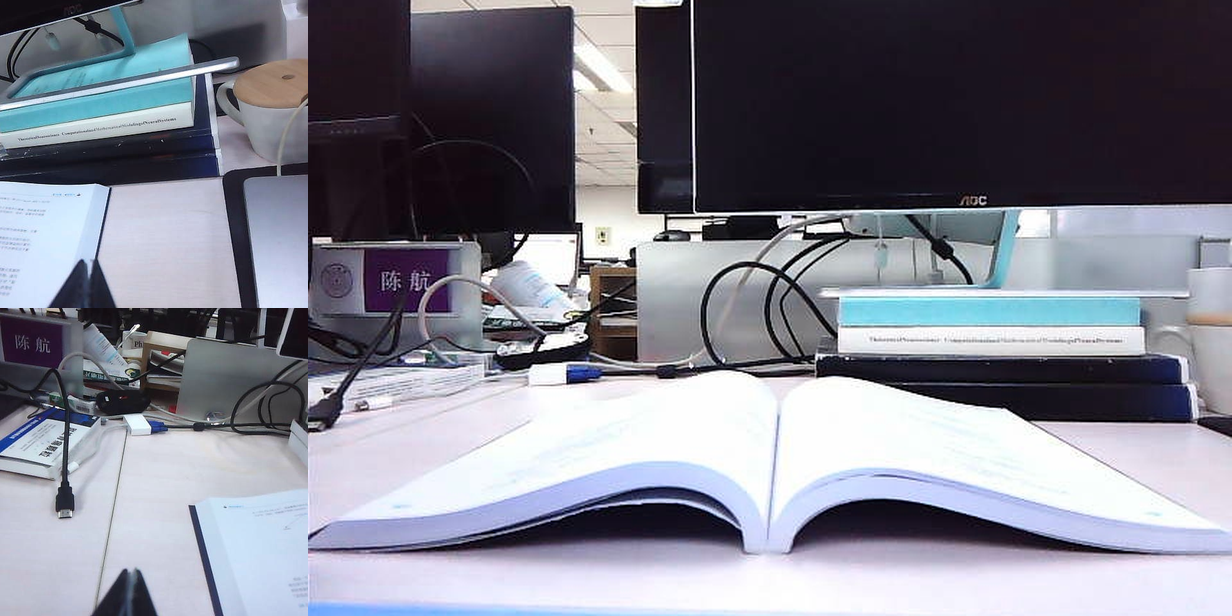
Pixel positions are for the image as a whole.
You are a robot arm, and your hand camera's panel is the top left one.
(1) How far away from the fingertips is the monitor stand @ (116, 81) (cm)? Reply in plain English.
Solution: 30.5 cm away.
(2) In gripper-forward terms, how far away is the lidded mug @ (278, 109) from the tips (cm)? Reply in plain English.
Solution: That'd be 20.3 cm.
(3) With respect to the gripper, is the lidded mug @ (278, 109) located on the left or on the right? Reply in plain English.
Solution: Should be right.
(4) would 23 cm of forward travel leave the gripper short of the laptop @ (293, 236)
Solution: No
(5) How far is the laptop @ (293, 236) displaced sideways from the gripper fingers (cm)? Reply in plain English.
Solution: I'd say 13.2 cm to the right.
